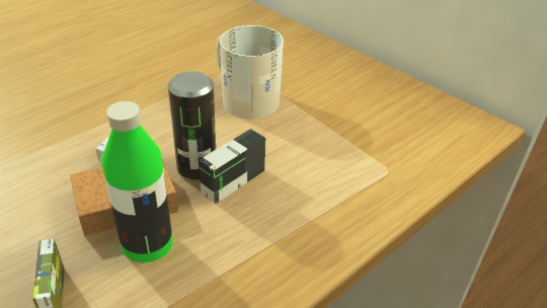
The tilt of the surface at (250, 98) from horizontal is 89 degrees.
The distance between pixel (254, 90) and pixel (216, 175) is 18.0cm.
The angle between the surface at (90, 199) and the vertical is 90 degrees.
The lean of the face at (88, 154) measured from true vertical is 90 degrees.
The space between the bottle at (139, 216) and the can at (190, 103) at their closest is 8.2cm.
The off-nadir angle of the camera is 50 degrees.
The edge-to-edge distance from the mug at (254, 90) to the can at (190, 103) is 9.9cm.
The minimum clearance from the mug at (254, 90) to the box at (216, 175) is 9.5cm.
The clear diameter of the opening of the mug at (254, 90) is 8.6cm.
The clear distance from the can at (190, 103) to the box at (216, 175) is 1.3cm.
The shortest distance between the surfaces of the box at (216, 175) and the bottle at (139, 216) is 6.8cm.
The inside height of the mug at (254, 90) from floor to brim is 10.0cm.
